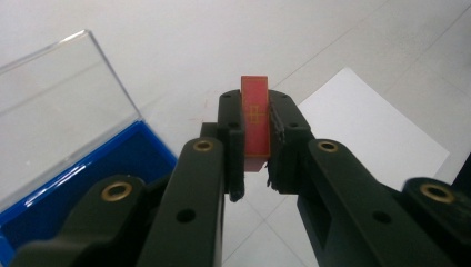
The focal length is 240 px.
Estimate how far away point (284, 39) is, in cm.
31.1
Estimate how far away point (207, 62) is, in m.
0.279
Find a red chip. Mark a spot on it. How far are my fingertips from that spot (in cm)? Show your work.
Where the fingertips would meet: pixel (246, 123), depth ≈ 10.8 cm
Red chip: pixel (256, 118), depth ≈ 10.5 cm
Ahead = object depth - fingertip depth = 10.5 - 10.8 = -0.3 cm
Right of the fingertips ≈ 0.4 cm
Down from the fingertips ≈ -0.2 cm
Total distance = √(ahead² + right² + down²) = √((-0.3)² + 0.4² + (-0.2)²) = 0.5 cm
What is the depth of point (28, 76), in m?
0.243
